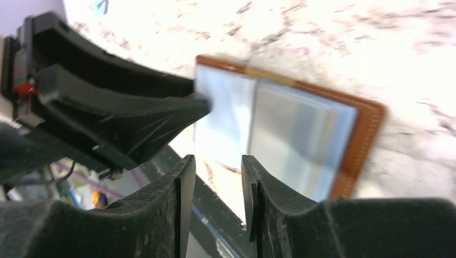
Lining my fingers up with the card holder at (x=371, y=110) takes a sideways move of 3.5 inches to the right.
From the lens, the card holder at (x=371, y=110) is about 5.2 inches away.
